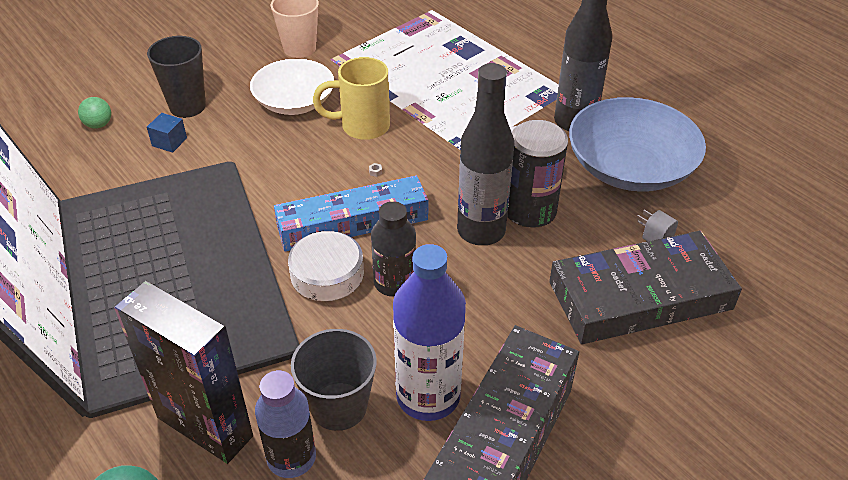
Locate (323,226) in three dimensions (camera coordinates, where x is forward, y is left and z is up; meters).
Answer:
(1.037, 0.119, 0.016)

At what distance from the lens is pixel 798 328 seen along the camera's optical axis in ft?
3.18

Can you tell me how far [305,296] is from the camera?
992mm

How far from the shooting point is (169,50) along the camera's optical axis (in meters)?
1.21

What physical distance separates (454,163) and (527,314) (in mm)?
269

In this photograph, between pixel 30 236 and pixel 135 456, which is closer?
pixel 135 456

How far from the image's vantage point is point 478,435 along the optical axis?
79.2 centimetres

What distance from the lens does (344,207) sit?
1.05 m

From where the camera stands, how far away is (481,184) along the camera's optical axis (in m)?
0.98

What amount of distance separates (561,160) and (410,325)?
0.33m

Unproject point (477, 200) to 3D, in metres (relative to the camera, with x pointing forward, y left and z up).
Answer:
(1.004, -0.061, 0.045)

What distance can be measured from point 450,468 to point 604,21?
0.61 m

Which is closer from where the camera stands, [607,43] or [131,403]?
[131,403]

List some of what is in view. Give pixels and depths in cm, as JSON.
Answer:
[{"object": "bottle", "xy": [285, 426], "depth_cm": 77.9}, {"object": "mug", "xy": [360, 101], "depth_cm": 114.9}]

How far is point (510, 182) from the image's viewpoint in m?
1.01

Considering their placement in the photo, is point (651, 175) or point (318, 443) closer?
point (318, 443)

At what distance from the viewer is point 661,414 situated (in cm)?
89.1

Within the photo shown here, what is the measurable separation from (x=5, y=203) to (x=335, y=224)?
35.5cm
